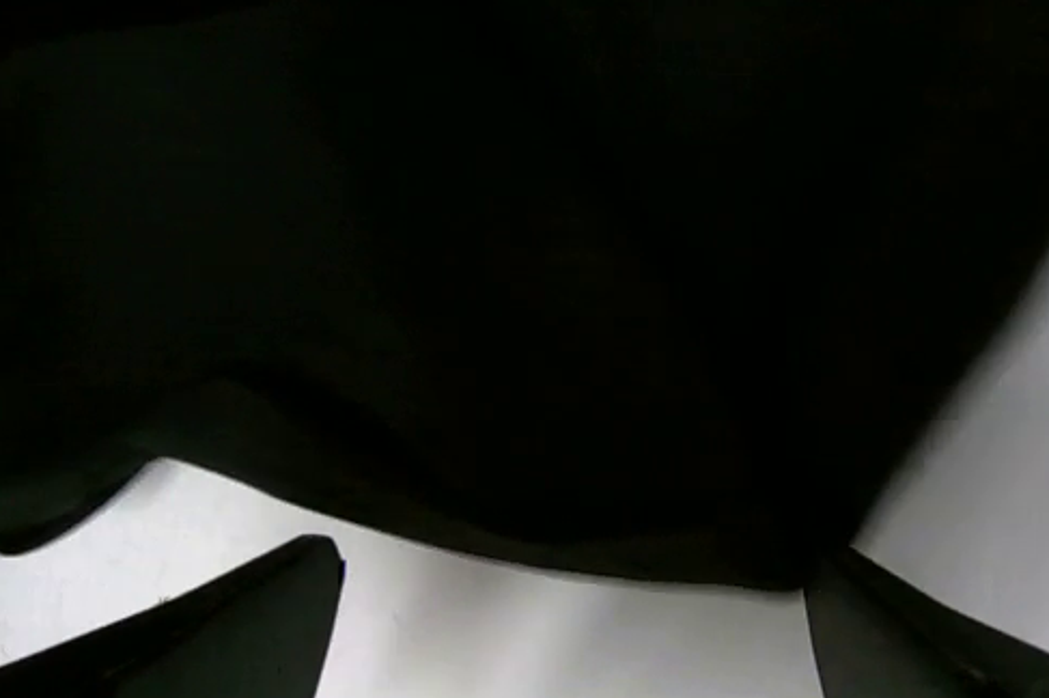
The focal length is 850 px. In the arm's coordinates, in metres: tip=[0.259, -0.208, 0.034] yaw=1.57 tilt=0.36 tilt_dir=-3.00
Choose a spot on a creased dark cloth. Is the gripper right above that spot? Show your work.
Creased dark cloth: pixel (586, 255)
Spot straight below the gripper: (574, 508)
Gap right in the picture ≈ 0.002 m
Gap up in the picture ≈ 0.049 m
Picture right, in the arm's axes = (cos(yaw), sin(yaw)) = (cos(1.57), sin(1.57)) = (0.001, 1.000)
Picture up, in the arm's axes = (-sin(yaw), cos(yaw)) = (-1.000, 0.001)
Move = gap right × picture right + gap up × picture up = 0.002 × (0.001, 1.000) + 0.049 × (-1.000, 0.001) = (-0.049, 0.002) m
Target = tip + move = (0.259, -0.208) + (-0.049, 0.002) = (0.210, -0.206) m
Length of the move = √((-0.049)² + 0.002²) = 0.049 m
Lined up (within 0.02 m)? 0.049 ≥ 0.02, so no
